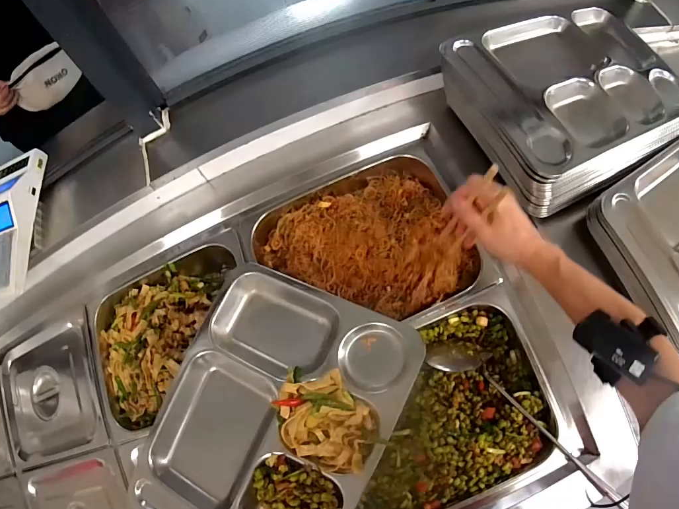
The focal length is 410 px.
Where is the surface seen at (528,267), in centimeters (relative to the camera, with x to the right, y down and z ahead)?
(19.4, 1.1, 38.7)

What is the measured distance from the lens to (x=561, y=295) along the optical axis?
357mm

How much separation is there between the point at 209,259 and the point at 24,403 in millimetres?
542

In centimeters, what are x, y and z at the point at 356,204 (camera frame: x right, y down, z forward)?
(2.6, -7.9, 64.4)

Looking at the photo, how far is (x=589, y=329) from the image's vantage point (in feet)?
0.938

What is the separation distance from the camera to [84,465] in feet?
1.828

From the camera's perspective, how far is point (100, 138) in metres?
0.621

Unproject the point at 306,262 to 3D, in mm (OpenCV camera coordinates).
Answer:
(-49, 11, 592)

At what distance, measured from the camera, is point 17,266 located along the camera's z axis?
0.556 m

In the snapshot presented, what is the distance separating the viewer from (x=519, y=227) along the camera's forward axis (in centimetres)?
39.3

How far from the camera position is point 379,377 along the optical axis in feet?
1.426

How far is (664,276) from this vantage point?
0.419m

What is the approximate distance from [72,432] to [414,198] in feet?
2.475

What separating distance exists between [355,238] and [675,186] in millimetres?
517

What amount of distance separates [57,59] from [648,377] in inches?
44.59

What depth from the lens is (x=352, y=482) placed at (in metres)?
0.387
